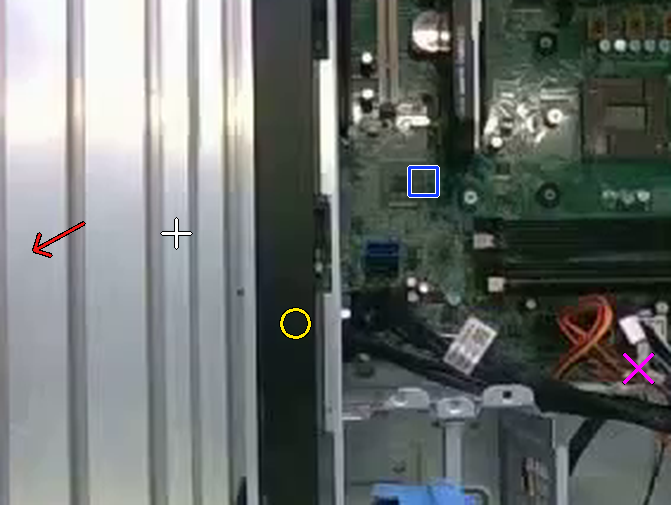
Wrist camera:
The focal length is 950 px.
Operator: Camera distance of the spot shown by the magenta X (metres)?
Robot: Approximately 0.393 metres.
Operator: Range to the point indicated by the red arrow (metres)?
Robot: Approximately 0.485 metres.
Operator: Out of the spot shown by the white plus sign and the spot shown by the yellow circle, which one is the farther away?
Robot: Looks like the spot shown by the white plus sign.
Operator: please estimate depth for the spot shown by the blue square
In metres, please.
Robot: I'd estimate 0.464 metres.
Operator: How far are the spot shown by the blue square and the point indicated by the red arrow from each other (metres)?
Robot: It's about 0.198 metres.
